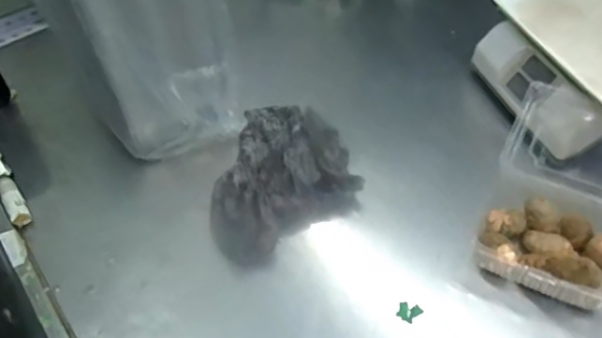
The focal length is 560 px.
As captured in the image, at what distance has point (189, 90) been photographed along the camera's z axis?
0.756 m

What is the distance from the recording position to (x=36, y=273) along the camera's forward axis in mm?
654

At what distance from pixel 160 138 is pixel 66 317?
10.12 inches

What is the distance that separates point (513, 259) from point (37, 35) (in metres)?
0.819

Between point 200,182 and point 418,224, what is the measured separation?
11.48 inches

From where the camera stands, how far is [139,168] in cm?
79.3

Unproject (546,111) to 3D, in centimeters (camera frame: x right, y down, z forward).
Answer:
(32.1, -7.5, 74.4)

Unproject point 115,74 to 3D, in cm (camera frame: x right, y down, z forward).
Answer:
(-22.9, -11.6, 68.3)

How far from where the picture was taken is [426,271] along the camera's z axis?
671mm

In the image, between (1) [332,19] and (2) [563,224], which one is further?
(1) [332,19]

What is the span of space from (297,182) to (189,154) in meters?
0.176

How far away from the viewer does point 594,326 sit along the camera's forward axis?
2.027 ft

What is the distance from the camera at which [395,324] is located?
2.054 feet

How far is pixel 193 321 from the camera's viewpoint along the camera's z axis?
63.0 centimetres

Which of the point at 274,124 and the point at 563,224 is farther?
the point at 274,124

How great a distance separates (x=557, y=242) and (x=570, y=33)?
30.7cm

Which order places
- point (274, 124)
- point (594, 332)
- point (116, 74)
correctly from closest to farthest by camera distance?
1. point (594, 332)
2. point (116, 74)
3. point (274, 124)

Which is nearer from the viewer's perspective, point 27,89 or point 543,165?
point 543,165

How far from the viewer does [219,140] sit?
2.602ft

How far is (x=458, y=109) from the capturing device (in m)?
0.858

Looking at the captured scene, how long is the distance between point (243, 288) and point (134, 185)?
0.234m

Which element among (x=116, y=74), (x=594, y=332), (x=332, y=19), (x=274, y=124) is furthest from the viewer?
(x=332, y=19)

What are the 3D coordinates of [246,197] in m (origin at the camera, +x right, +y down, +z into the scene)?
(-0.069, 0.036, 0.701)
